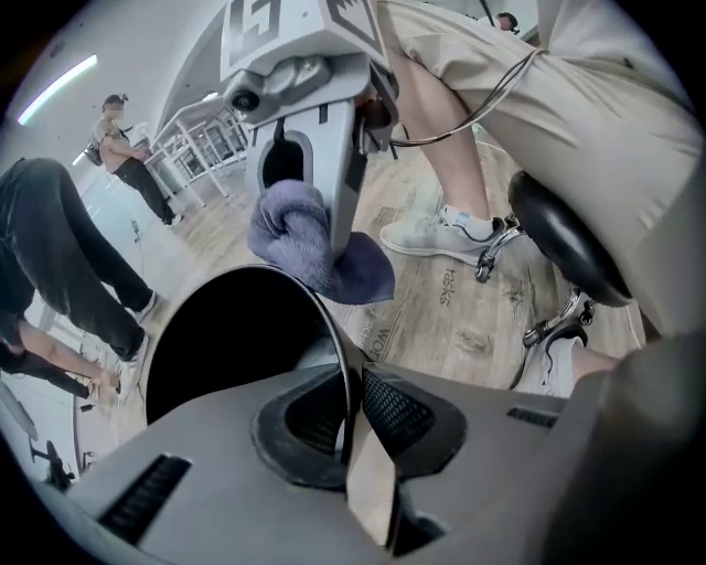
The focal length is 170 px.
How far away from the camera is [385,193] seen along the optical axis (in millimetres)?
617

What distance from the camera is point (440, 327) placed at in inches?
12.39

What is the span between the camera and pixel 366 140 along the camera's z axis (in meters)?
0.08

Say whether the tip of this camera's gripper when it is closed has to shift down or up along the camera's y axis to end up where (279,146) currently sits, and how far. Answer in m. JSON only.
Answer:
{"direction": "up", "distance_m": 0.149}

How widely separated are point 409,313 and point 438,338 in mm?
78

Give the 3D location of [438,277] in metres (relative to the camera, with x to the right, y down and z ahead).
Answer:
(0.203, -0.009, 0.376)

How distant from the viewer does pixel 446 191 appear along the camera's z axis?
31.7cm

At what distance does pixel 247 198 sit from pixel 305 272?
4.053 feet

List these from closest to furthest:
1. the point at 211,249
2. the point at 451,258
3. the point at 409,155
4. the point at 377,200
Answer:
the point at 451,258
the point at 377,200
the point at 211,249
the point at 409,155

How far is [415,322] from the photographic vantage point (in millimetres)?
331

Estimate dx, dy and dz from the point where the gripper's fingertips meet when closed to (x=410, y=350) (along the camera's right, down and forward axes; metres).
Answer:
(0.103, 0.082, 0.193)

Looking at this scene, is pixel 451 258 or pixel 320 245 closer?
pixel 320 245

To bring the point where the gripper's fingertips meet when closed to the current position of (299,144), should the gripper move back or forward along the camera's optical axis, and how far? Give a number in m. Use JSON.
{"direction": "back", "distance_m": 0.027}

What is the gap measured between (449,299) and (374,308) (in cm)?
17.0

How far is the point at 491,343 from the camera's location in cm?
27.0

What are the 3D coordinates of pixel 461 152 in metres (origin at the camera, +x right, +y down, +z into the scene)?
(0.210, -0.252, 0.244)

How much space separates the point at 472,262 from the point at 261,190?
446 mm

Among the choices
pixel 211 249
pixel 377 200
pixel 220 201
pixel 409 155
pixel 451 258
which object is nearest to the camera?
pixel 451 258

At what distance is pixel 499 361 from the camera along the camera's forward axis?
248mm

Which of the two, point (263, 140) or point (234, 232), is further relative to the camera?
point (234, 232)

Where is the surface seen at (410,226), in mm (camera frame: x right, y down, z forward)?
(145, -140, 404)

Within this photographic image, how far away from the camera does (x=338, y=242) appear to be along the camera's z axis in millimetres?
101

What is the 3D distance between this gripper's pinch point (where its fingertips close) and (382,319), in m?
0.25

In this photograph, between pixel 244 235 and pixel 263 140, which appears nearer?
pixel 263 140

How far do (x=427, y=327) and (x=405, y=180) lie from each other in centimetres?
64.3

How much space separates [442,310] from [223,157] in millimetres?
4397

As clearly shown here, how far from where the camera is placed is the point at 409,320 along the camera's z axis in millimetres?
336
